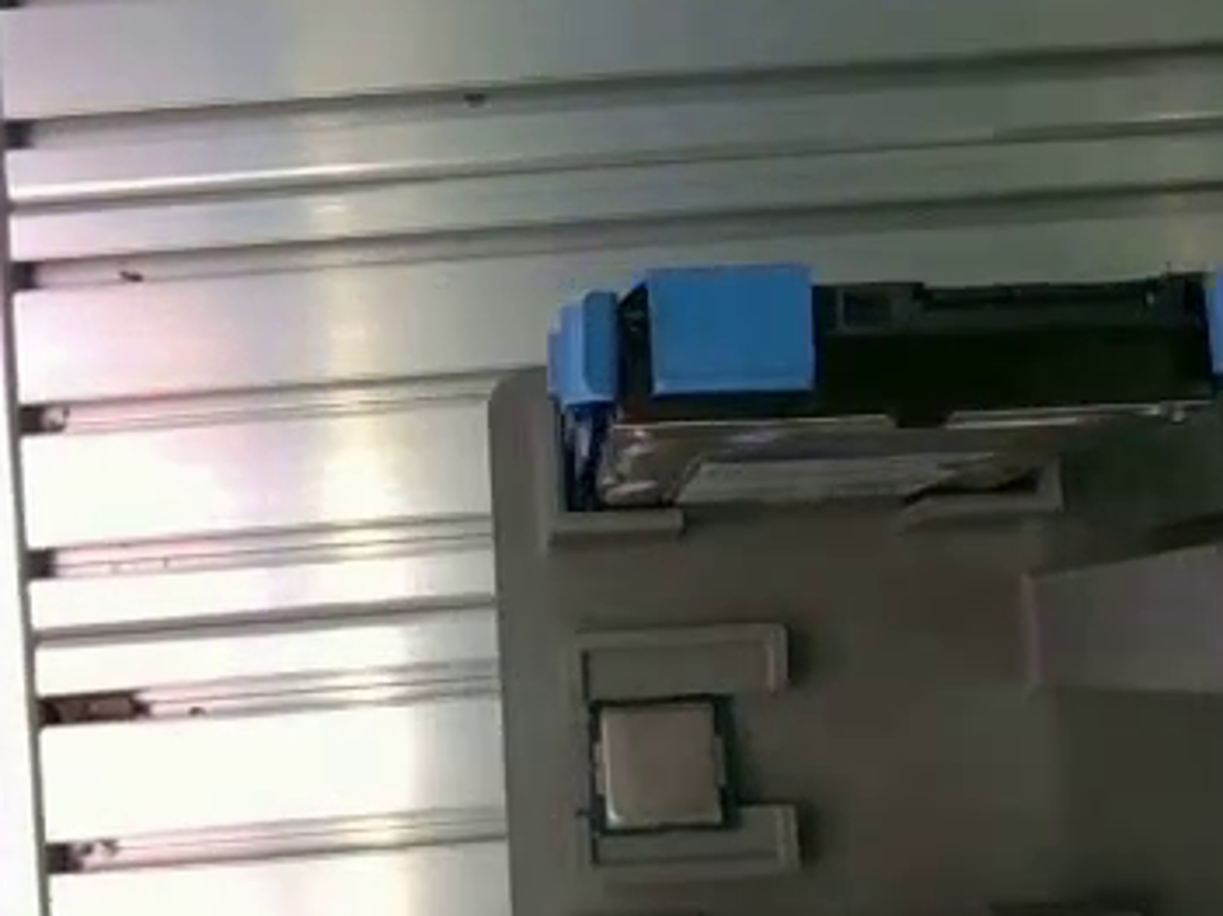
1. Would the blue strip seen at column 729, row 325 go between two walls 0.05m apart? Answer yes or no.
Yes.
